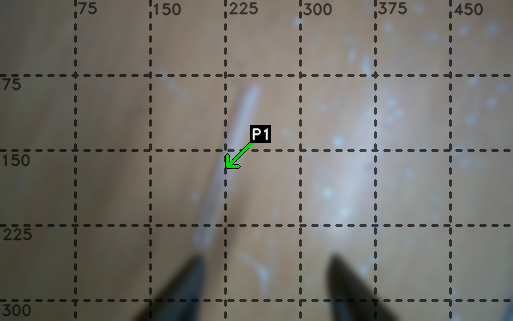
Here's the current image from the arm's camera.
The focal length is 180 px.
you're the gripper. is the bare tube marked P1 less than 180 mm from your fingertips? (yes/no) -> Yes
